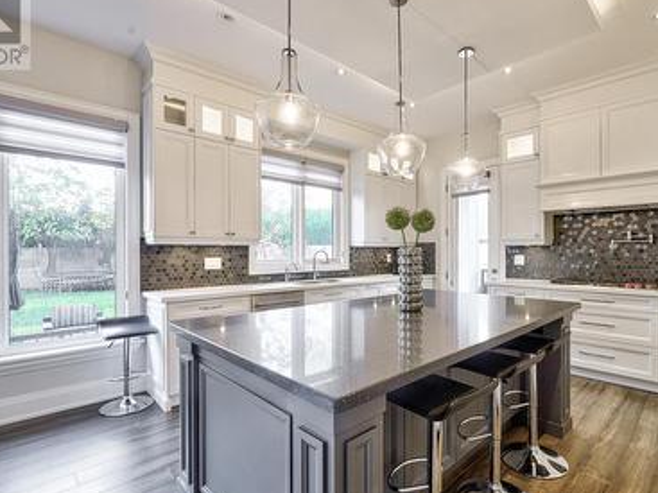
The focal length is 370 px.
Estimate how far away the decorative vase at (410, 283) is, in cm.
223.0
